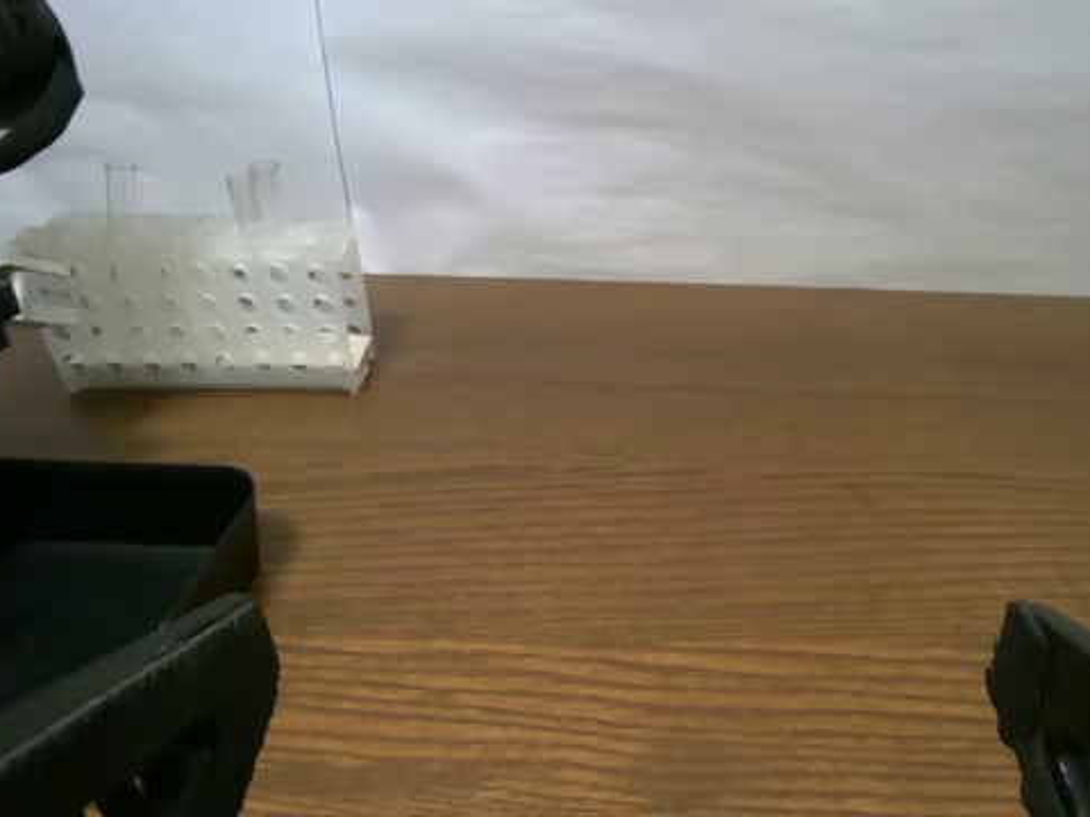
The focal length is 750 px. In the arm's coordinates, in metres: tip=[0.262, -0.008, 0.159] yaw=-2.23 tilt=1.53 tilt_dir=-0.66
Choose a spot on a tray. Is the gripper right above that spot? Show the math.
Tray: at (66, 570)
Where the gripper would land: below the picture
Offset right in the picture ~ -0.248 m
Offset up in the picture ~ 0.172 m
Picture right, in the arm's axes = (cos(yaw), sin(yaw)) = (cos(-2.23), sin(-2.23)) = (-0.612, -0.790)
Picture up, in the arm's axes = (-sin(yaw), cos(yaw)) = (0.790, -0.612)
Move = offset right * picture right + offset up * picture up = -0.248 * (-0.612, -0.790) + 0.172 * (0.790, -0.612) = (0.288, 0.091) m
New position = tip + move = (0.262, -0.008) + (0.288, 0.091) = (0.550, 0.083) m
Distance to move = sqrt(0.288**2 + 0.091**2) = 0.302 m
Lined up (within 0.02 m)? 0.302 >= 0.02, so no
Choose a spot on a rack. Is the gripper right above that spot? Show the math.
Rack: at (205, 307)
Where the gripper would land: below the picture
Offset right in the picture ~ -0.251 m
Offset up in the picture ~ 0.329 m
Picture right, in the arm's axes = (cos(yaw), sin(yaw)) = (cos(-2.23), sin(-2.23)) = (-0.612, -0.790)
Picture up, in the arm's axes = (-sin(yaw), cos(yaw)) = (0.790, -0.612)
Move = offset right * picture right + offset up * picture up = -0.251 * (-0.612, -0.790) + 0.329 * (0.790, -0.612) = (0.414, -0.003) m
New position = tip + move = (0.262, -0.008) + (0.414, -0.003) = (0.676, -0.011) m
Distance to move = sqrt(0.414**2 + (-0.003)**2) = 0.414 m
Lined up (within 0.02 m)? 0.414 >= 0.02, so no
